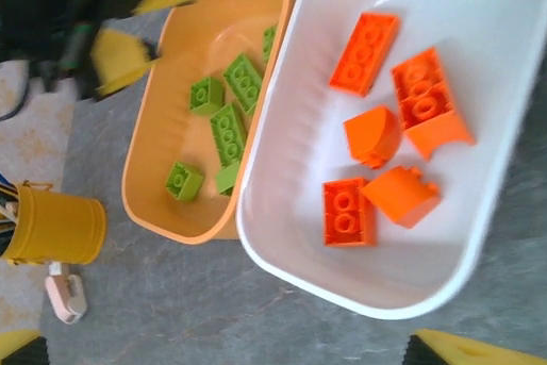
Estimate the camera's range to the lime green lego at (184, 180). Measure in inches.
Roughly 16.9 inches.

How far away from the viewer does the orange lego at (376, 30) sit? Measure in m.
Roughly 0.319 meters.

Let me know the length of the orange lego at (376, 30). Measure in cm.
Roughly 6.2 centimeters.

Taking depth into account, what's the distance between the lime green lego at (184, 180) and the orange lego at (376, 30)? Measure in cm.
Roughly 22.3 centimeters.

